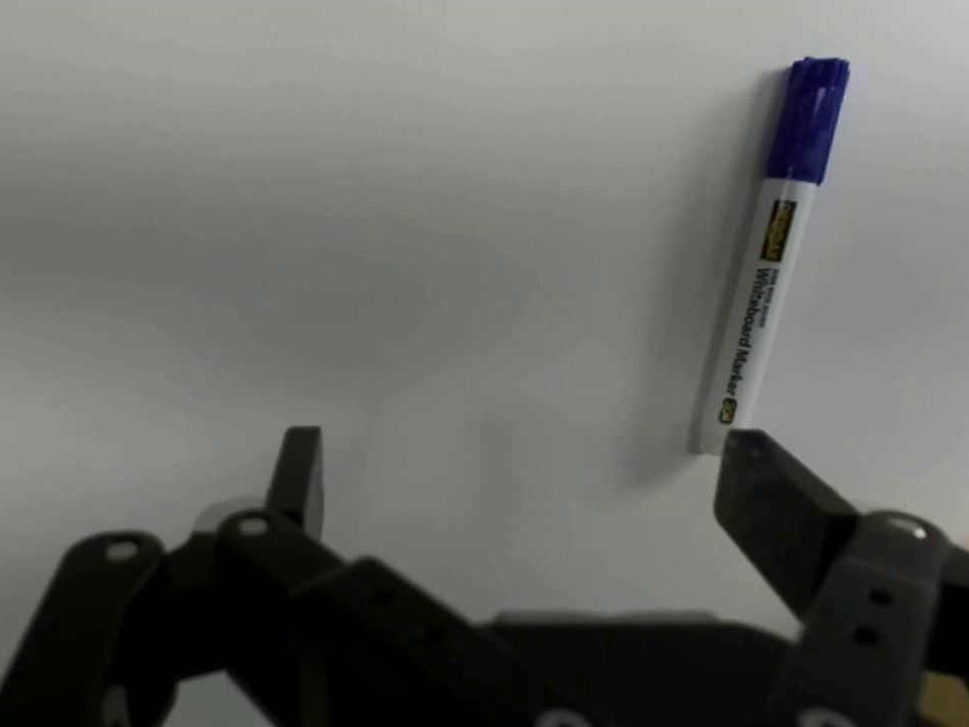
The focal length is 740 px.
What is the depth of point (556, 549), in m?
0.272
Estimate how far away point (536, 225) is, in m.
0.242
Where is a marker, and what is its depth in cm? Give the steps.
Pixel: (753, 302)
Opposite edges: (714, 453), (824, 58)
Span in pixels = sqrt((824 - 714)**2 + (453 - 58)**2) = 410 px
Real span ~ 13.0 cm
Depth = focal length * real span / span in pixels = 740 * 13.0 / 410 = 23.5 cm
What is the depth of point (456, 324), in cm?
24.8
